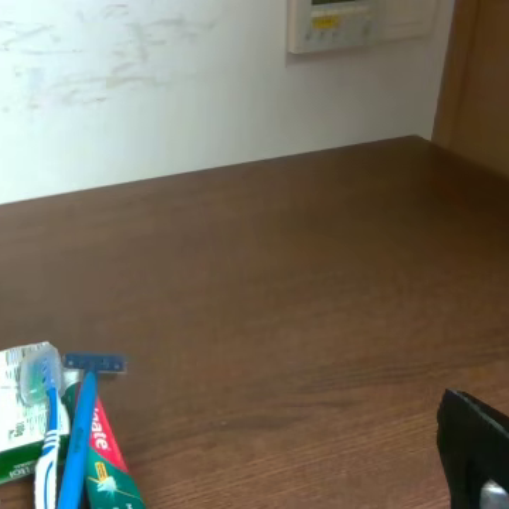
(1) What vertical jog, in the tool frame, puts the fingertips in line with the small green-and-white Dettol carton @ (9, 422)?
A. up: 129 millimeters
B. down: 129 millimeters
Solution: B
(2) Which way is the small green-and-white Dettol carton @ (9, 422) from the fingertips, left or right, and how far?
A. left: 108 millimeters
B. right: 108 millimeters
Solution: A
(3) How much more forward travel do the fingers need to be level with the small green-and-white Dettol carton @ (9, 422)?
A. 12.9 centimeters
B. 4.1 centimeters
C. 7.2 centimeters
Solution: A
